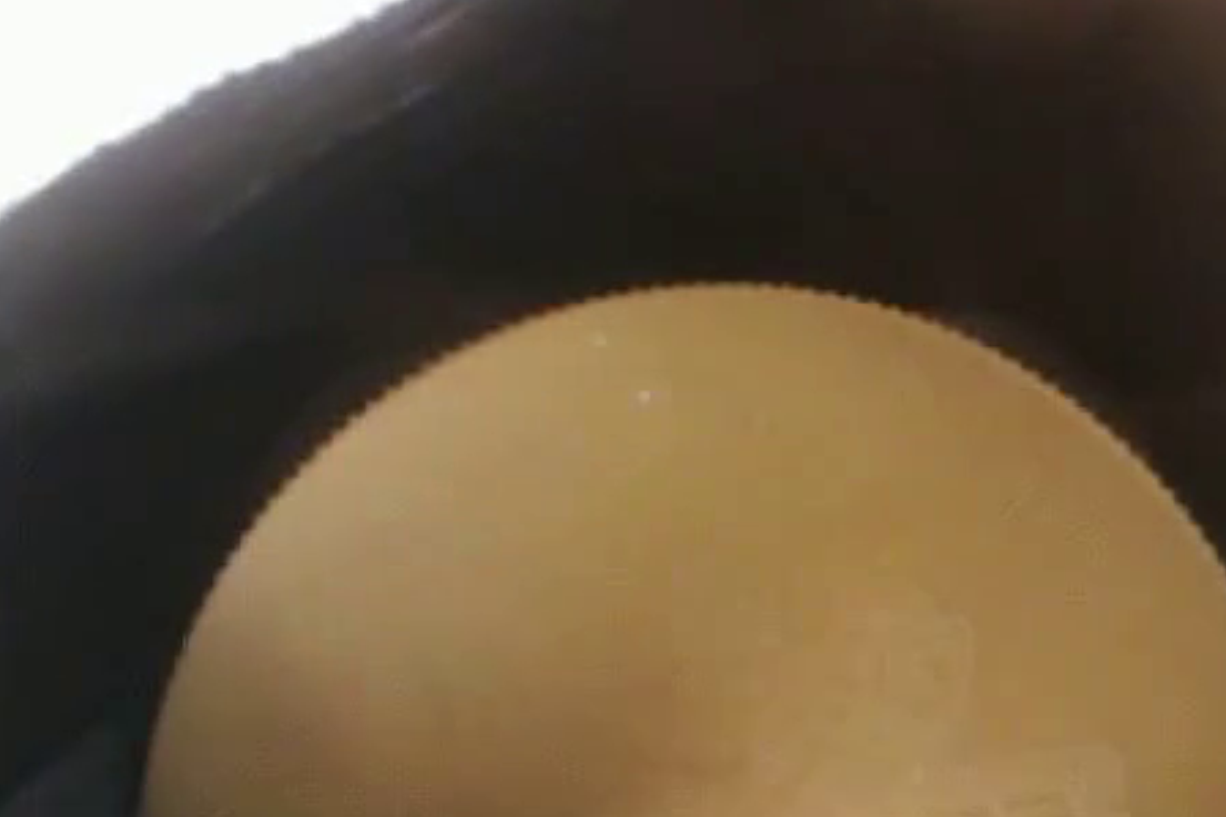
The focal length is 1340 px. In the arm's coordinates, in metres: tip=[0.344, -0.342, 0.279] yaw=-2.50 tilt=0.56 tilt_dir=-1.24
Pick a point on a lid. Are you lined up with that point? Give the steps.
Lid: pixel (716, 725)
Spot straight below the gripper: (731, 776)
Offset right in the image: about -0.005 m
Offset up in the image: about 0.005 m
Image right, in the arm's axes = (cos(yaw), sin(yaw)) = (cos(-2.50), sin(-2.50)) = (-0.801, -0.598)
Image up, in the arm's axes = (-sin(yaw), cos(yaw)) = (0.598, -0.801)
Move = offset right * image right + offset up * image up = -0.005 * (-0.801, -0.598) + 0.005 * (0.598, -0.801) = (0.007, -0.001) m
New position = tip + move = (0.344, -0.342) + (0.007, -0.001) = (0.351, -0.343) m
Distance to move = sqrt(0.007^2 + (-0.001)^2) = 0.007 m
Lined up (within 0.02 m)? 0.007 < 0.02, so yes
